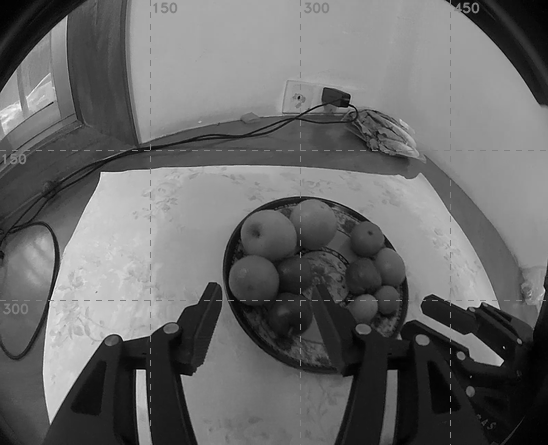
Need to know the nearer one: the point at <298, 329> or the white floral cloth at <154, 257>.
the point at <298, 329>
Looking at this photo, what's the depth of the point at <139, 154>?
0.294 metres
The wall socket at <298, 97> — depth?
0.429 metres
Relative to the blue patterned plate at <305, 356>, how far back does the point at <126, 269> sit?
0.032 metres
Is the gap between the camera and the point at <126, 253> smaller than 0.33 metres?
yes
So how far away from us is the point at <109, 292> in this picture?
0.144 metres
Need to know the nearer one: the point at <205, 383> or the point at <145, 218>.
the point at <205, 383>
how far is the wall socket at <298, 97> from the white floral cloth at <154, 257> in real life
0.472 metres
